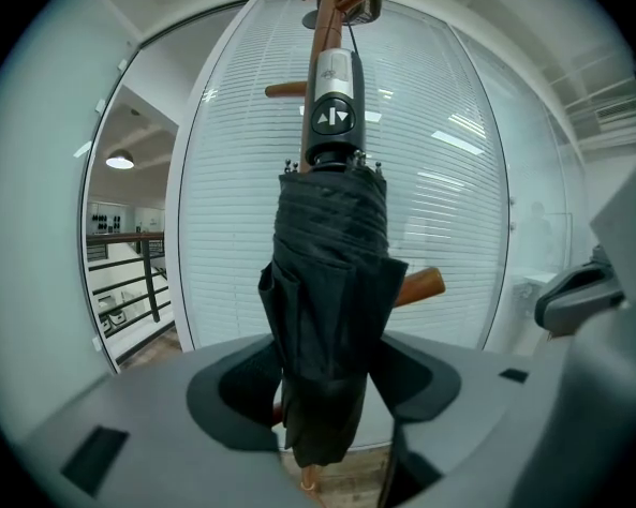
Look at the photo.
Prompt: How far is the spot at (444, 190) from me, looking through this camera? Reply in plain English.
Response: The depth is 0.359 meters.

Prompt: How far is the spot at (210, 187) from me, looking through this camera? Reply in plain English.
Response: The depth is 0.353 meters.

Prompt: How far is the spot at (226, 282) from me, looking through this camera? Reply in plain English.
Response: The depth is 0.385 meters.

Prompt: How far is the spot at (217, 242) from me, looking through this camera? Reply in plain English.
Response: The depth is 0.371 meters.

